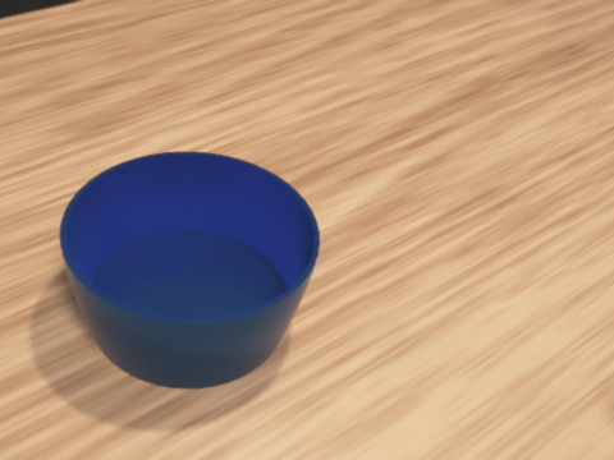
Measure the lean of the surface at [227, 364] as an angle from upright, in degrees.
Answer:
~11°
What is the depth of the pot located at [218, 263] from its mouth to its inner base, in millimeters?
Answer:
~41mm
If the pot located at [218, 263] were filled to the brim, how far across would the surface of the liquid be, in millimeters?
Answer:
~101mm
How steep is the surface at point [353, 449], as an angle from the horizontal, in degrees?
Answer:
~0°
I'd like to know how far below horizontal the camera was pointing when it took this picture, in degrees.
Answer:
~41°
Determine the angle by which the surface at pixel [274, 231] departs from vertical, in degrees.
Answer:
~10°
